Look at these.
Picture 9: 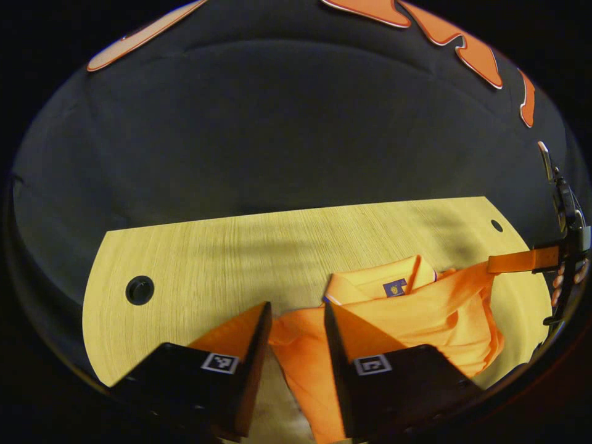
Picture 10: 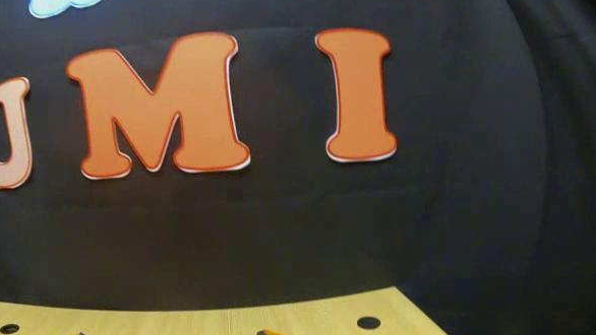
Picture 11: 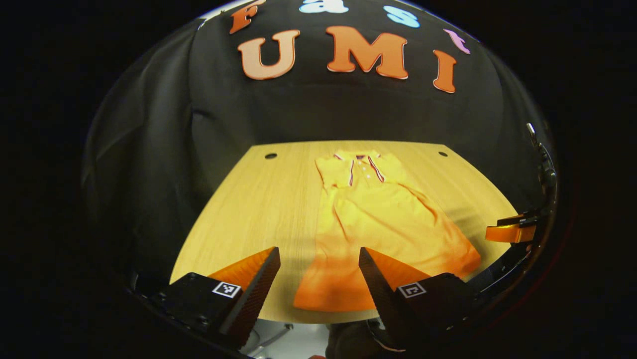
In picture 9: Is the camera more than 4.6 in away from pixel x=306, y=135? yes
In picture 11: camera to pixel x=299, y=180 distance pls around 17.8 in
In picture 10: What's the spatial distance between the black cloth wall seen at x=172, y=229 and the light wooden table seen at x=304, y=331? around 14.1 in
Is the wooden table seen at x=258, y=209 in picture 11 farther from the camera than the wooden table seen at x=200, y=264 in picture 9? yes
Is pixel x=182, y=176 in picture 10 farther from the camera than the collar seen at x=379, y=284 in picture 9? yes
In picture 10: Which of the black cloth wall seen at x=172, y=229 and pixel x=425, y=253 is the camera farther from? pixel x=425, y=253
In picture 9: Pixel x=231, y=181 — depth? around 9.9 in
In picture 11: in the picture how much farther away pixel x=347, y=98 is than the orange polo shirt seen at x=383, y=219 around 11.4 in
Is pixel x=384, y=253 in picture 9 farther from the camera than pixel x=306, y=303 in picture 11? yes
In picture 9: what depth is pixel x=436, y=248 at around 11.9 in
